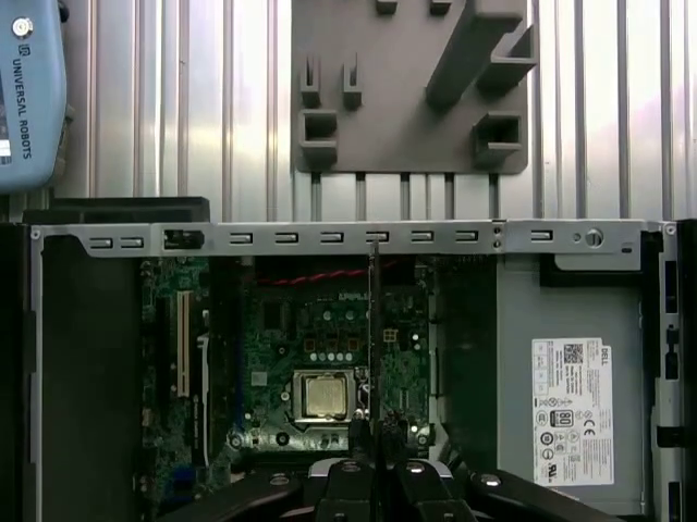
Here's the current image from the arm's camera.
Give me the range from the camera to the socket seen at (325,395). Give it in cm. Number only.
36.1
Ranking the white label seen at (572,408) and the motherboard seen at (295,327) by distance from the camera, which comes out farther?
motherboard
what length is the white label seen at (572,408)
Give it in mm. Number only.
78
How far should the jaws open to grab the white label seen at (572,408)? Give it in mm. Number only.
42
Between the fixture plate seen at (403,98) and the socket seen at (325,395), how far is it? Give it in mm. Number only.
265
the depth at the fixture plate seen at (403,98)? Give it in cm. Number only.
37.8
